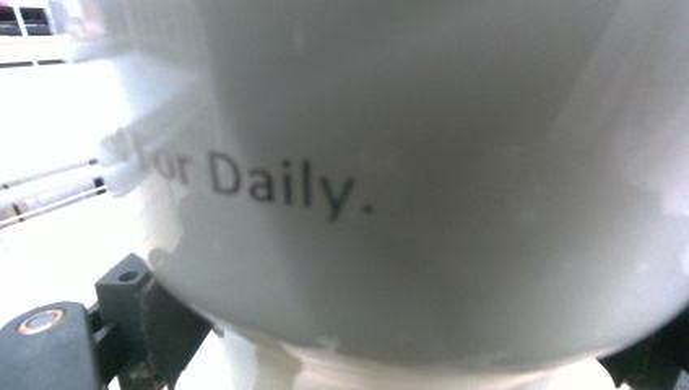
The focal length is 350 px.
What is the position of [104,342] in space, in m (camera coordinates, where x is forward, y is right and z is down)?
(0.074, -0.051, 0.031)

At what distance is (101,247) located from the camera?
38.0cm

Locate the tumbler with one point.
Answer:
[423, 163]

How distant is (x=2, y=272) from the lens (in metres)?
0.34

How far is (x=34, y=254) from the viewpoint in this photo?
36.6 centimetres

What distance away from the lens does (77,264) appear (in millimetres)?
355

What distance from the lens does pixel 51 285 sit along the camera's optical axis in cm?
32.8

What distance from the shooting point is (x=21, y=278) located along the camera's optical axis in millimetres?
335

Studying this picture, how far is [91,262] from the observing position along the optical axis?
358 millimetres

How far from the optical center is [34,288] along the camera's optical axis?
32.4 cm
